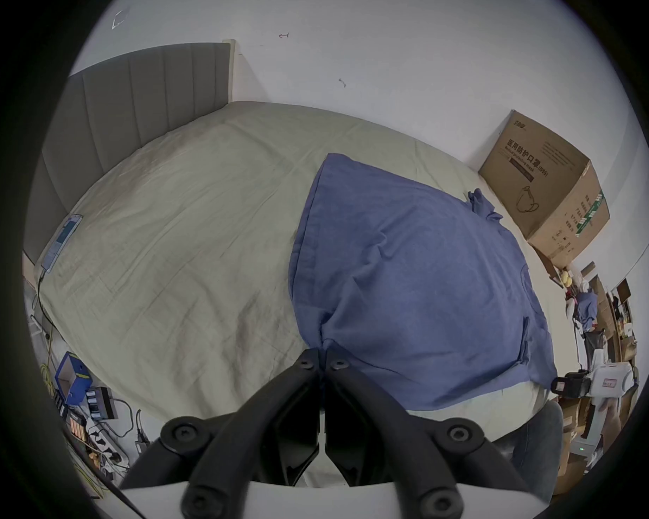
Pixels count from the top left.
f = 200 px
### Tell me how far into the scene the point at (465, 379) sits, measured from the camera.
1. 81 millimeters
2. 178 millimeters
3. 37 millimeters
2

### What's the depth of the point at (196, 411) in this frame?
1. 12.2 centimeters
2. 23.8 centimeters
1

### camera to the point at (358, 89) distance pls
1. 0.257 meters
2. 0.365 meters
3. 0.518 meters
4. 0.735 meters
4

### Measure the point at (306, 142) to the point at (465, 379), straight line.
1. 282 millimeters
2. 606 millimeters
2

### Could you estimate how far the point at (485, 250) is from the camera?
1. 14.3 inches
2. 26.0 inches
1

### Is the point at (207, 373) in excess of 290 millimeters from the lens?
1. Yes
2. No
2

